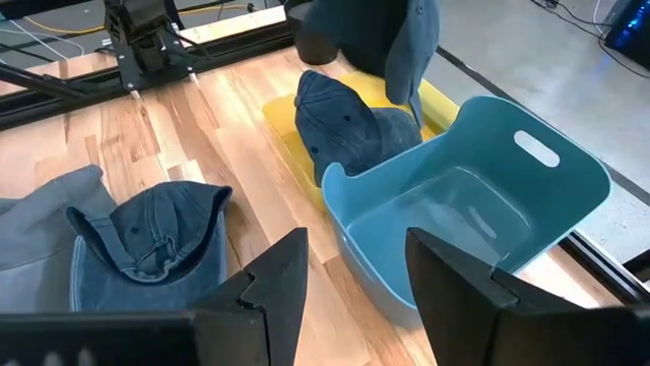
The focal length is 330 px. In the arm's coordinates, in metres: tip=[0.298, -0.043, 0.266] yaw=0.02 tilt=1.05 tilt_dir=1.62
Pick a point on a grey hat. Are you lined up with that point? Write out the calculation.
Grey hat: at (37, 233)
Spot straight below the gripper: below the picture
Gap right in the picture ~ -0.344 m
Gap up in the picture ~ 0.130 m
Picture right, in the arm's axes = (cos(yaw), sin(yaw)) = (cos(0.02), sin(0.02)) = (1.000, 0.020)
Picture up, in the arm's axes = (-sin(yaw), cos(yaw)) = (-0.020, 1.000)
Move = gap right * picture right + gap up * picture up = -0.344 * (1.000, 0.020) + 0.130 * (-0.020, 1.000) = (-0.347, 0.123) m
Goal = tip + move = (0.298, -0.043) + (-0.347, 0.123) = (-0.049, 0.080) m
Distance to move = sqrt((-0.347)**2 + 0.123**2) = 0.368 m
Lined up (within 0.02 m)? 0.368 >= 0.02, so no
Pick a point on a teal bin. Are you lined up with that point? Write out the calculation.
Teal bin: at (498, 186)
Spot straight below the gripper: below the picture
Gap right in the picture ~ 0.208 m
Gap up in the picture ~ 0.235 m
Picture right, in the arm's axes = (cos(yaw), sin(yaw)) = (cos(0.02), sin(0.02)) = (1.000, 0.020)
Picture up, in the arm's axes = (-sin(yaw), cos(yaw)) = (-0.020, 1.000)
Move = gap right * picture right + gap up * picture up = 0.208 * (1.000, 0.020) + 0.235 * (-0.020, 1.000) = (0.203, 0.239) m
Goal = tip + move = (0.298, -0.043) + (0.203, 0.239) = (0.501, 0.196) m
Distance to move = sqrt(0.203**2 + 0.239**2) = 0.314 m
Lined up (within 0.02 m)? 0.314 >= 0.02, so no
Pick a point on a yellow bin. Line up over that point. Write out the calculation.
Yellow bin: at (439, 107)
Spot straight below the gripper: below the picture
Gap right in the picture ~ 0.141 m
Gap up in the picture ~ 0.357 m
Picture right, in the arm's axes = (cos(yaw), sin(yaw)) = (cos(0.02), sin(0.02)) = (1.000, 0.020)
Picture up, in the arm's axes = (-sin(yaw), cos(yaw)) = (-0.020, 1.000)
Move = gap right * picture right + gap up * picture up = 0.141 * (1.000, 0.020) + 0.357 * (-0.020, 1.000) = (0.134, 0.360) m
Goal = tip + move = (0.298, -0.043) + (0.134, 0.360) = (0.432, 0.317) m
Distance to move = sqrt(0.134**2 + 0.360**2) = 0.384 m
Lined up before the move (within 0.02 m)? 0.384 >= 0.02, so no
